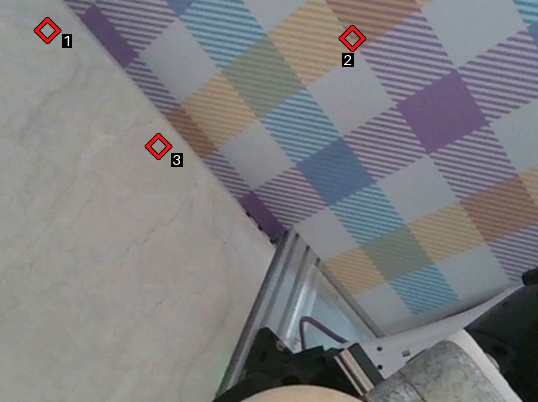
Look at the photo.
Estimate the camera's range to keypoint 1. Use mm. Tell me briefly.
It's 620 mm away.
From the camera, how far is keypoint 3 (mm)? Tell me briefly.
Roughly 680 mm from the viewpoint.
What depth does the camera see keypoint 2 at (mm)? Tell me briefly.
The camera is 665 mm from keypoint 2.
